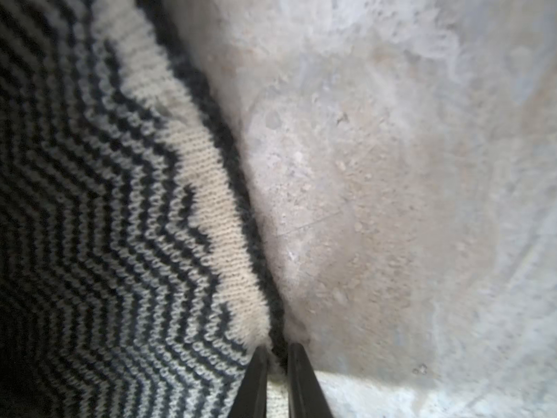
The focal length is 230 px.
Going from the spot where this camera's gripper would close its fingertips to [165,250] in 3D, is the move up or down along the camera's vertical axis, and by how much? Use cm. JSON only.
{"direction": "up", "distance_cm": 4.0}

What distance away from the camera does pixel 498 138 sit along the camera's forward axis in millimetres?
65

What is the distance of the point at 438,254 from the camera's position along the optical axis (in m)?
0.074

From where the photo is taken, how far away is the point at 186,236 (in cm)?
8.7

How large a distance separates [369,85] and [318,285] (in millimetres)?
63

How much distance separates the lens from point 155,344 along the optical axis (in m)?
0.099

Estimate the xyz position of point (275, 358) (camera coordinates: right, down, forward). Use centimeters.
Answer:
(-0.1, 5.7, 9.4)

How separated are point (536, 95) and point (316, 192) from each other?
0.199 ft

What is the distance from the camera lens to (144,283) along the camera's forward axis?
0.094m

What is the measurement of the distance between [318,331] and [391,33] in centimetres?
9.4

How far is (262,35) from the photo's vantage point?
73 mm

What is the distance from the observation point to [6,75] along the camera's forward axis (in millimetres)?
75

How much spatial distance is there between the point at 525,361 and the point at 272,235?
0.302 feet

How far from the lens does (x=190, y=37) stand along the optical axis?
0.076 meters

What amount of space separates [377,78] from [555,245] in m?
0.068

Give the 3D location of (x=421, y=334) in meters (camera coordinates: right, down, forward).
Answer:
(0.050, 0.041, 0.081)

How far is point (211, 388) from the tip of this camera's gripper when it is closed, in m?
0.035

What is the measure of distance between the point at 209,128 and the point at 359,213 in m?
0.056

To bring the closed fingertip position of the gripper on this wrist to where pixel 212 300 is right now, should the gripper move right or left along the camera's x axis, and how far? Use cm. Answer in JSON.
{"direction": "left", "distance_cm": 2.7}

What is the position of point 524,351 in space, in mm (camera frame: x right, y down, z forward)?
(80, 43, 74)

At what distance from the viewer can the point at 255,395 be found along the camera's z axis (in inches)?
2.55

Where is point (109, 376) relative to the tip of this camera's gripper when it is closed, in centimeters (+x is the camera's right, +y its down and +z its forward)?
(-8.0, 1.8, 1.4)

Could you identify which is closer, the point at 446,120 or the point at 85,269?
the point at 446,120

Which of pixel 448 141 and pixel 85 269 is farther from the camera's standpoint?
pixel 85 269
